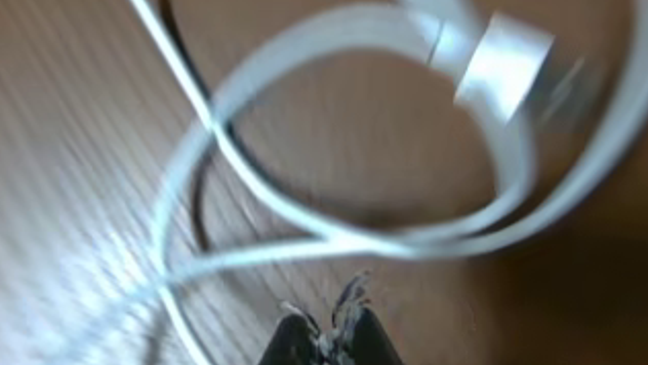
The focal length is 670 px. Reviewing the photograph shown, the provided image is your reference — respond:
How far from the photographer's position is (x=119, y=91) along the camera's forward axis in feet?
0.519

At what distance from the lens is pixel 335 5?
150 mm

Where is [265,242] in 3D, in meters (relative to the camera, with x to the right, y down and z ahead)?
(-0.013, 0.014, 0.154)

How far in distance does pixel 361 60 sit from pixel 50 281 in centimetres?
9.2

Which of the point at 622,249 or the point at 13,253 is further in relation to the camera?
the point at 13,253

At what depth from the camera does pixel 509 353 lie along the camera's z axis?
0.479 feet

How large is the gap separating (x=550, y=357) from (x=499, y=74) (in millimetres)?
62

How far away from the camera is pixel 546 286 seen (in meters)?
0.145

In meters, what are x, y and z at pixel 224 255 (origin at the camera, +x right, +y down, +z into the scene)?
(-0.023, 0.017, 0.155)

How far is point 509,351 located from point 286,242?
0.054m

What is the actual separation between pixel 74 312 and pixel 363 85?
0.088m

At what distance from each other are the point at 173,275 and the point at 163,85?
45mm

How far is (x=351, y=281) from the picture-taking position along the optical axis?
15.1 centimetres

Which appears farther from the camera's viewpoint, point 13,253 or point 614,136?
point 13,253

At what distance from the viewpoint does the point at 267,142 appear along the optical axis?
15.3 cm

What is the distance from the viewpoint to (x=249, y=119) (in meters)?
0.154

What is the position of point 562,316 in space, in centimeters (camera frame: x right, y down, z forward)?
(5.1, 2.8, 14.4)

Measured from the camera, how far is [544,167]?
0.144 m

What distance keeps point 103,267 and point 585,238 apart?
0.110 meters

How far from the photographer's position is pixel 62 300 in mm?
161
